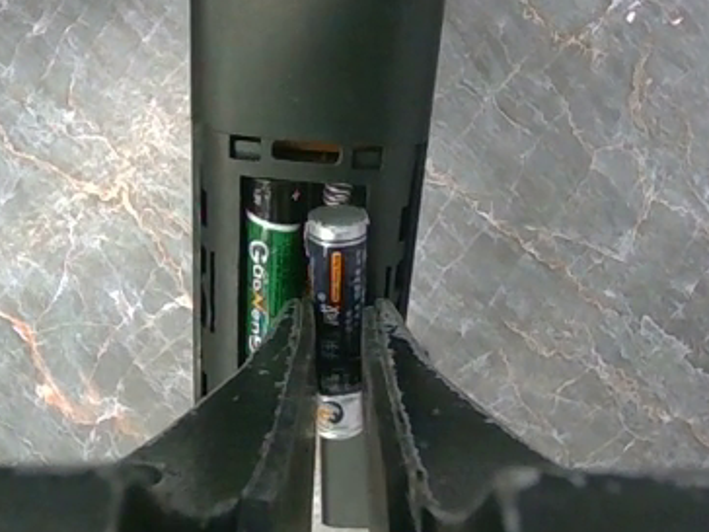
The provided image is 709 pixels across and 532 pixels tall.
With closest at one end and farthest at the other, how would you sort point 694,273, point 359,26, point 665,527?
point 665,527 < point 359,26 < point 694,273

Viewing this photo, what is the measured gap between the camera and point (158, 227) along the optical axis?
313 millimetres

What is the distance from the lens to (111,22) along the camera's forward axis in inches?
12.17

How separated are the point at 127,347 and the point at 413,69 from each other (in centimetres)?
21.9

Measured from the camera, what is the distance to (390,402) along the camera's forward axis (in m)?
0.098

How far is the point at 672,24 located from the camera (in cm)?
28.8

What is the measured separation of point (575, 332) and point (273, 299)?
7.08 inches

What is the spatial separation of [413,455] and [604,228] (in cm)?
23.1

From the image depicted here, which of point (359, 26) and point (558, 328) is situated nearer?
point (359, 26)

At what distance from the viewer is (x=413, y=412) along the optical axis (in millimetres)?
95

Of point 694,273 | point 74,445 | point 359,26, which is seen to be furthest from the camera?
point 74,445

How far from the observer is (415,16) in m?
0.127

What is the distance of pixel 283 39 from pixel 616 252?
202 millimetres

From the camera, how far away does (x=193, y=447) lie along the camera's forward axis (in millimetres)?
84

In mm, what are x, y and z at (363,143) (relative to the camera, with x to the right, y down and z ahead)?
(1, -20, 133)

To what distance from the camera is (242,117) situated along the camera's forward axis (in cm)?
13.2

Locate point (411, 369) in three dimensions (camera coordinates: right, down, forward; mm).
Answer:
(7, 13, 109)

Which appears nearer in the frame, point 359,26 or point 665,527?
point 665,527

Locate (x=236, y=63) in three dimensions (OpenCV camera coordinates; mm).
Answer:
(-18, -31, 128)

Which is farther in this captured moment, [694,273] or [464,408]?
[694,273]

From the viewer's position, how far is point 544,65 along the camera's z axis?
0.963ft

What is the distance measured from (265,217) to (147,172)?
185 mm

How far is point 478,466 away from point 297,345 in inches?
1.82
